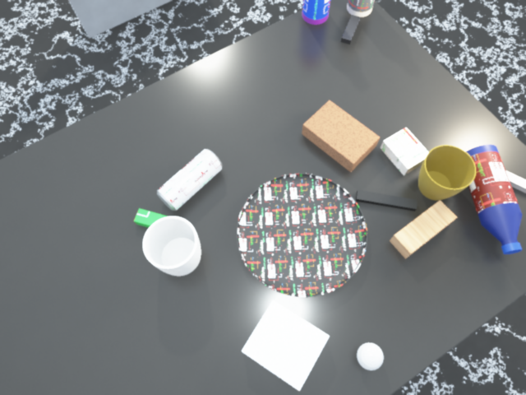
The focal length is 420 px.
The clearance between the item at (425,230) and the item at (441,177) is 6 millimeters.
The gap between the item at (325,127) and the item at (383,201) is 46 millimeters.
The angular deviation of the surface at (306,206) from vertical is 90 deg.
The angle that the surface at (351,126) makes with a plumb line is 90 deg.
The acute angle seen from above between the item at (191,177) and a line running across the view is 46 deg.
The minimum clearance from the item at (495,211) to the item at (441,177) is 11 millimeters.
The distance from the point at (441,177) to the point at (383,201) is 139 millimeters.
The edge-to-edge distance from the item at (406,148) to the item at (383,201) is 55 millimeters.
